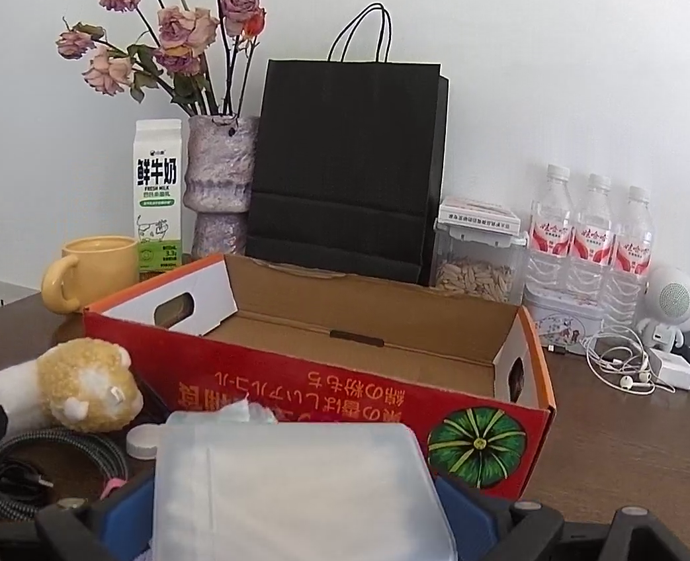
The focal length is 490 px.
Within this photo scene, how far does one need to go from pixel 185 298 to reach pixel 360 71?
0.38 m

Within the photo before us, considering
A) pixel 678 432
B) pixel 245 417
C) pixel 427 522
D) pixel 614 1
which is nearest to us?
pixel 427 522

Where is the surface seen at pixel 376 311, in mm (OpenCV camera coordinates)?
(32, 32, 503)

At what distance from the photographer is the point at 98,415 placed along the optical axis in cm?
24.4

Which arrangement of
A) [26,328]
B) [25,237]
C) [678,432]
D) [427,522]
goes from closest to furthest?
[427,522], [678,432], [26,328], [25,237]

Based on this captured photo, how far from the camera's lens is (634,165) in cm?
61.1

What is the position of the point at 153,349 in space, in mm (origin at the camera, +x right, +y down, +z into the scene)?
(-128, 44, 312)

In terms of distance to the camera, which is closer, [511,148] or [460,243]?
[460,243]

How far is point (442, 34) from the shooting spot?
66.3cm

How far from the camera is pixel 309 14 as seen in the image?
716 mm

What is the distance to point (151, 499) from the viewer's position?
10.6 cm

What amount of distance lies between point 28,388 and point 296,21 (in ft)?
2.25

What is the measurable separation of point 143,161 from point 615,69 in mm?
696

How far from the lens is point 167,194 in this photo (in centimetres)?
68.2

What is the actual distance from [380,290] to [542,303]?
0.22m

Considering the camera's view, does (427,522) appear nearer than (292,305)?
Yes

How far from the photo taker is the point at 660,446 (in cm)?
36.2

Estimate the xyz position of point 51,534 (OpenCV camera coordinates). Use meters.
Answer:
(-0.049, 0.041, 0.063)

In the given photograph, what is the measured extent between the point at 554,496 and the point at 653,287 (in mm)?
438

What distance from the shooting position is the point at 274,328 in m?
0.52

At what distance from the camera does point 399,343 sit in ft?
1.65

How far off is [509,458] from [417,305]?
9.43 inches
